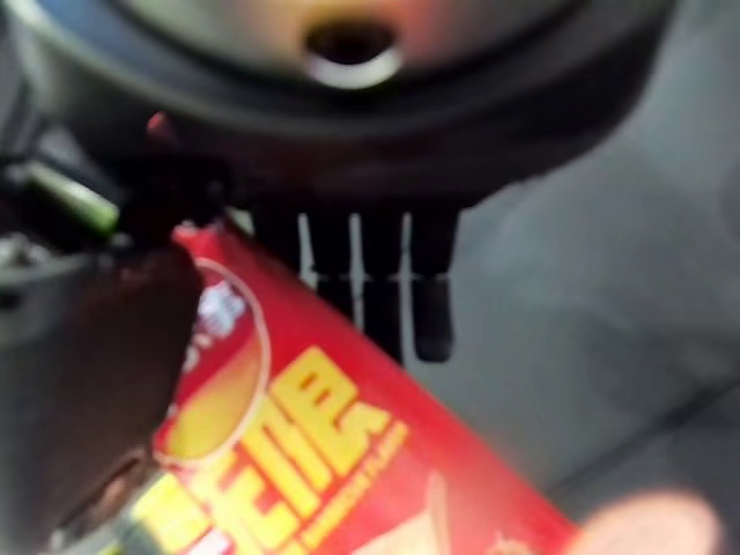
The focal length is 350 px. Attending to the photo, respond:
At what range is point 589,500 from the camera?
0.24 meters

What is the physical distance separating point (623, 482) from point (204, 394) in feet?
0.93

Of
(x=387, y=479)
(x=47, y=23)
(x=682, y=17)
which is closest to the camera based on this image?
(x=47, y=23)

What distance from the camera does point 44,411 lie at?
0.171 feet

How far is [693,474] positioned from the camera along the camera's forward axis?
0.705 ft

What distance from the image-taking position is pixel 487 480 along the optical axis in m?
0.08

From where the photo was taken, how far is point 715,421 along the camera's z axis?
0.21m

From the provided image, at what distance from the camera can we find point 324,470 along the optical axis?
73mm

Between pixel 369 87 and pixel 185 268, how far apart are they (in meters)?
0.05

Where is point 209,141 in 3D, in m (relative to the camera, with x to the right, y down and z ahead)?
(-0.024, -0.023, 0.053)

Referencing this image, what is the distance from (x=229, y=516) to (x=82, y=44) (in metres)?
0.08

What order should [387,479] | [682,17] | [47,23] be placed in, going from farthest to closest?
[682,17] > [387,479] > [47,23]

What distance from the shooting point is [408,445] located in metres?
0.08

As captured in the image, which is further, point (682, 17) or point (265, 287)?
point (682, 17)

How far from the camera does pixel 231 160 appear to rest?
0.06 m

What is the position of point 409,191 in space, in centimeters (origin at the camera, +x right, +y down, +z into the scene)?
(0.8, -1.9, 6.6)

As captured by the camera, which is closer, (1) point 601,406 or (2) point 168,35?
(2) point 168,35

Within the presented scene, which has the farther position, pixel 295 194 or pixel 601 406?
pixel 601 406

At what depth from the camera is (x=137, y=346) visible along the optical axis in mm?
64

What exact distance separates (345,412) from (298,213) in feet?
0.20

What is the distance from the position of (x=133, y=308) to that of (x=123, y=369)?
0.01 m

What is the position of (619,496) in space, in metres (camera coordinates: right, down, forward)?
(0.170, 0.141, 0.237)

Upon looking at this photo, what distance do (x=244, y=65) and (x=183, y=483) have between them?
0.281 ft
